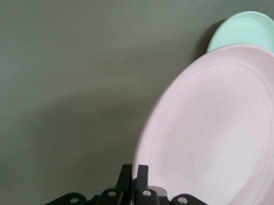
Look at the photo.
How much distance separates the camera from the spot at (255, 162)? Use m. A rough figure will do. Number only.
0.20
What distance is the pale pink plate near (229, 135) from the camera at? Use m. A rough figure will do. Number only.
0.19
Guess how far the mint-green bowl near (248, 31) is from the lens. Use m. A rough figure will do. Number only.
0.41
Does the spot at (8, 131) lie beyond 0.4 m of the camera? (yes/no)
no
